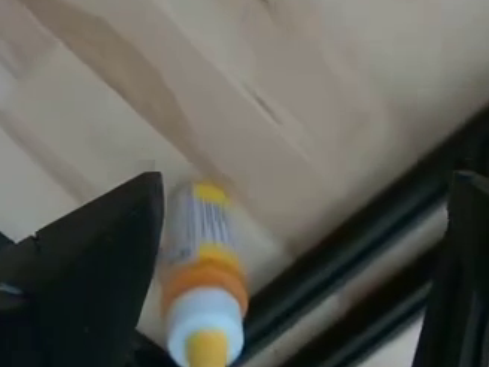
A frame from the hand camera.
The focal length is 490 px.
To aim straight at the orange-and-yellow bottle seen at [200, 282], how far up or down in the gripper's frame should the gripper travel in inches?
Answer:
2.9 inches down
What direction, left or right, puts the gripper in line with the black frame rail seen at [406, 199]?
Answer:
right
Checking: how far is the orange-and-yellow bottle seen at [200, 282] from my camera right now in inches?
Answer:
about 7.7 inches
What advance is still needed to bring the fingertips level with the black frame rail seen at [406, 199] in inches?
Answer:
about 5.6 inches
